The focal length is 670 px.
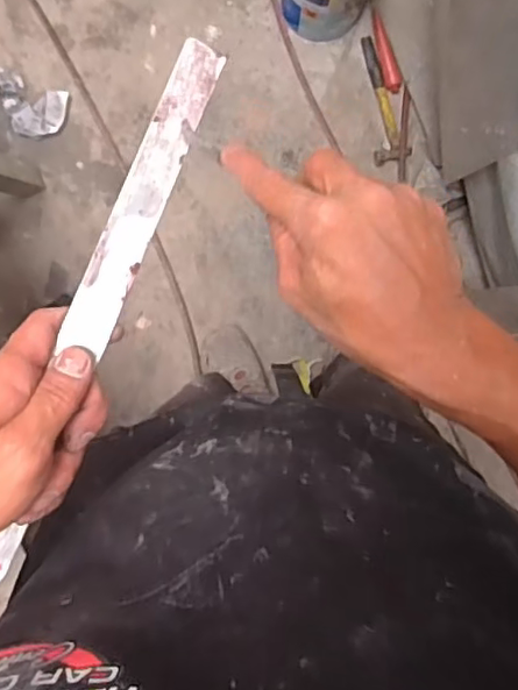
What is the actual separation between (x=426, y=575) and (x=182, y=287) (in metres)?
1.113

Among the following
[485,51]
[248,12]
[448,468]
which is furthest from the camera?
[248,12]

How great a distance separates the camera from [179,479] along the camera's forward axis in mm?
361

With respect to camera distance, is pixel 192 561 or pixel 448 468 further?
pixel 448 468

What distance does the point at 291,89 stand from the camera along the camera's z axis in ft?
4.390

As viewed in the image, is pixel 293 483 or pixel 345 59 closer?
pixel 293 483

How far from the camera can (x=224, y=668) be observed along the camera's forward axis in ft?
0.842

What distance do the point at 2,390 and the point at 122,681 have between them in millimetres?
141

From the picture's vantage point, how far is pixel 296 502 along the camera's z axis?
0.325 m

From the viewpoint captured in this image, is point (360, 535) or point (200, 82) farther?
point (200, 82)

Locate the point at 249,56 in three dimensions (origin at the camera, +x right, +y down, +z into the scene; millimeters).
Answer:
(-19, -598, 1328)

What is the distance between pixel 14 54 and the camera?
1337mm

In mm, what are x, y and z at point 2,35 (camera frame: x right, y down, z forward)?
(-537, -649, 1334)

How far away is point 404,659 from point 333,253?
6.61 inches

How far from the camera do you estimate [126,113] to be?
4.401ft

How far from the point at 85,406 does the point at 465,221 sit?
3.627 feet

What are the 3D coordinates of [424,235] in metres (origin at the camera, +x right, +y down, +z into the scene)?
(0.081, -0.054, 0.324)

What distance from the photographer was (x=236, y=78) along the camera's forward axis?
133.3 cm

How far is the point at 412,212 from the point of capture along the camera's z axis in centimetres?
32.2

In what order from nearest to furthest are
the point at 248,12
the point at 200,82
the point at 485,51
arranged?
1. the point at 200,82
2. the point at 485,51
3. the point at 248,12

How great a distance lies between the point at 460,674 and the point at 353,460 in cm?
15.6

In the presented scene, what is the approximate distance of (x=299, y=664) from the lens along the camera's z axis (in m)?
0.247

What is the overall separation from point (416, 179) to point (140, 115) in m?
0.578
